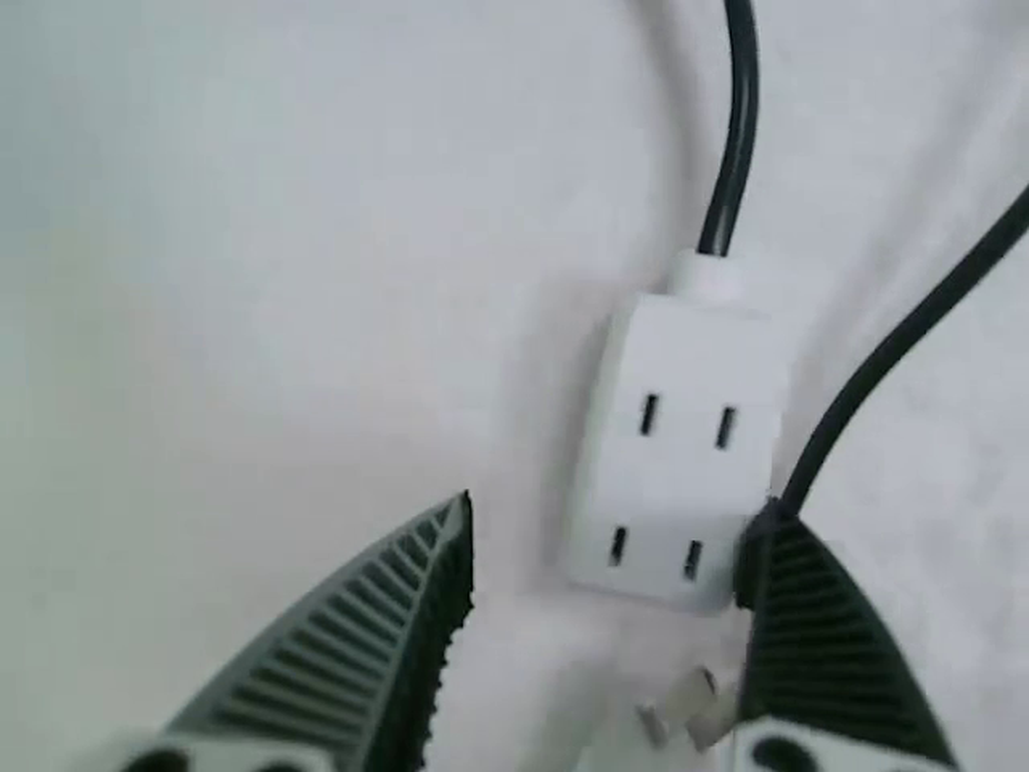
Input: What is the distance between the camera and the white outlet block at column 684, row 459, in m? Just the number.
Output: 0.128
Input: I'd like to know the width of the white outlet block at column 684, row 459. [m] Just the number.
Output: 0.033
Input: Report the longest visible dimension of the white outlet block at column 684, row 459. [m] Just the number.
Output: 0.053
